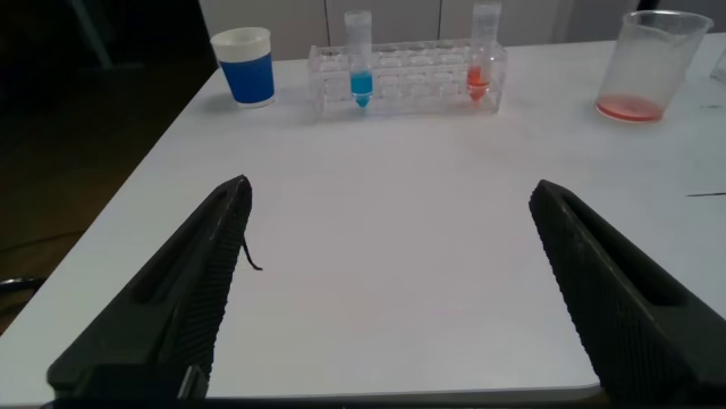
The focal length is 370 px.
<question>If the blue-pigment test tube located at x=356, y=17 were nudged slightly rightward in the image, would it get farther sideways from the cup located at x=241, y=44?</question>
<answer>Yes.</answer>
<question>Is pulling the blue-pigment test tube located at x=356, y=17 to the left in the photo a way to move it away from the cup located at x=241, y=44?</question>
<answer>No.</answer>
